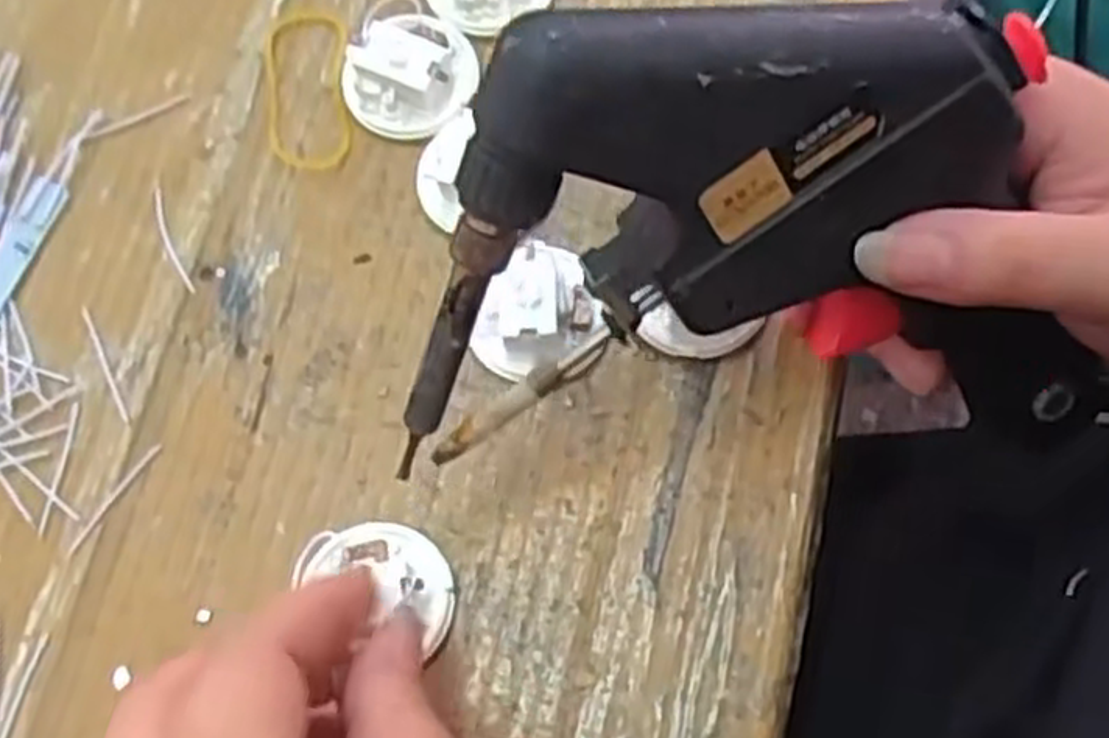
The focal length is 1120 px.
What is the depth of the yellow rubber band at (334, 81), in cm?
32.5
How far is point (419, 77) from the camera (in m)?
0.309
